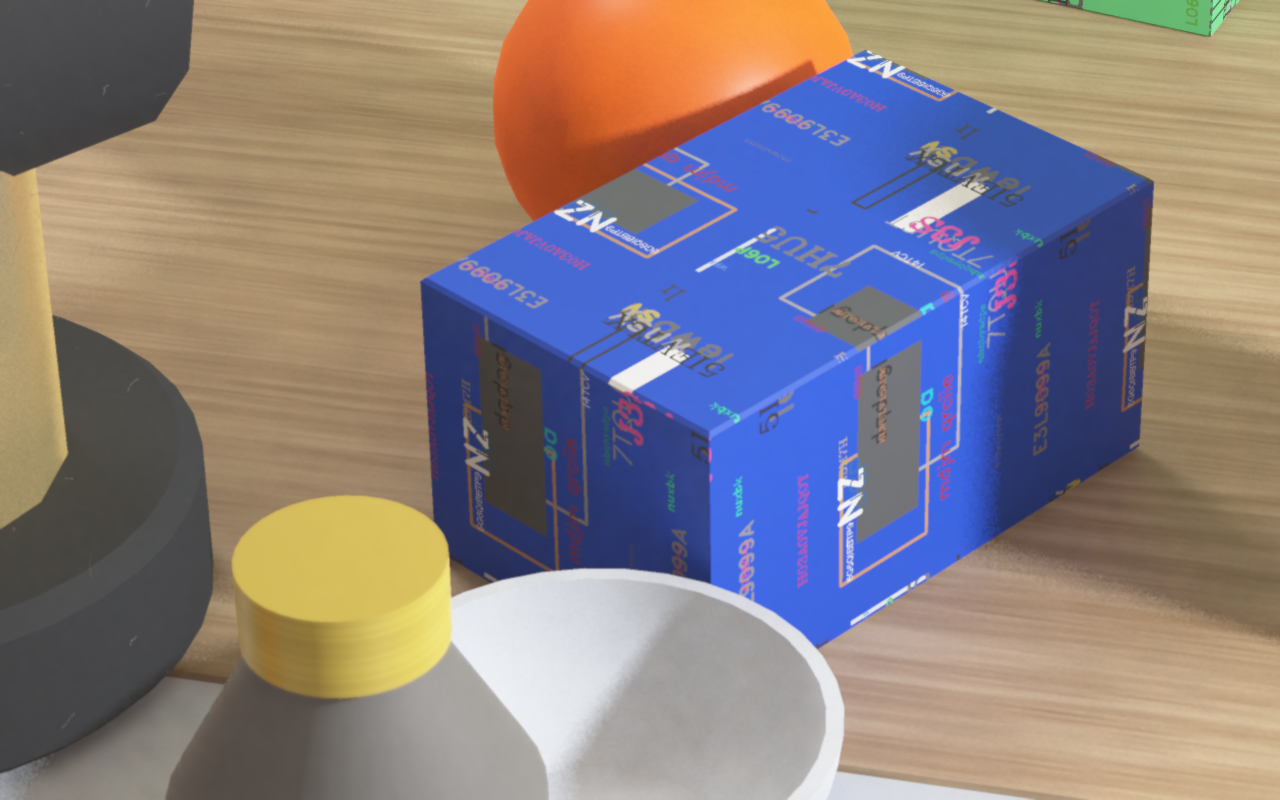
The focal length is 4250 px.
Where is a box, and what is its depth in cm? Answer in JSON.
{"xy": [795, 351], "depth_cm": 76.2}
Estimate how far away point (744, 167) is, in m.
0.816
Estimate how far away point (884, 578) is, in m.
0.797
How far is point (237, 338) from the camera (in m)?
0.885
